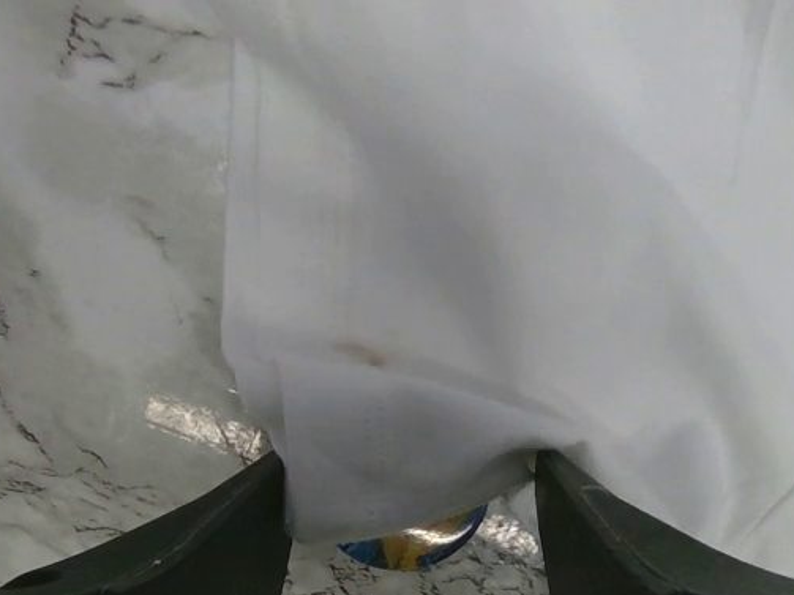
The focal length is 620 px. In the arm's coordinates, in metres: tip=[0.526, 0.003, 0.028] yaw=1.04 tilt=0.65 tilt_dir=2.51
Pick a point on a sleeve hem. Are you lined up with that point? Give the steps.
Sleeve hem: at (408, 428)
Spot straight below the gripper: (414, 460)
Gap right in the image: about -0.001 m
Gap up in the image: about 0.008 m
Image right, in the arm's axes = (cos(yaw), sin(yaw)) = (cos(1.04), sin(1.04)) = (0.506, 0.862)
Image up, in the arm's axes = (-sin(yaw), cos(yaw)) = (-0.862, 0.506)
Move = gap right * image right + gap up * image up = -0.001 * (0.506, 0.862) + 0.008 * (-0.862, 0.506) = (-0.007, 0.003) m
Goal = tip + move = (0.526, 0.003) + (-0.007, 0.003) = (0.519, 0.006) m
Distance to move = sqrt((-0.007)^2 + 0.003^2) = 0.008 m
Lined up (within 0.02 m)? 0.008 < 0.02, so yes
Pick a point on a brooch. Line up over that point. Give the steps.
Brooch: at (414, 545)
Spot straight below the gripper: (414, 460)
Gap right in the image: about -0.001 m
Gap up in the image: about -0.025 m
Image right, in the arm's axes = (cos(yaw), sin(yaw)) = (cos(1.04), sin(1.04)) = (0.506, 0.862)
Image up, in the arm's axes = (-sin(yaw), cos(yaw)) = (-0.862, 0.506)
Move = gap right * image right + gap up * image up = -0.001 * (0.506, 0.862) + (-0.025) * (-0.862, 0.506) = (0.021, -0.014) m
Goal = tip + move = (0.526, 0.003) + (0.021, -0.014) = (0.547, -0.011) m
Distance to move = sqrt(0.021^2 + (-0.014)^2) = 0.025 m
Lined up before the move (within 0.02 m)? 0.025 >= 0.02, so no
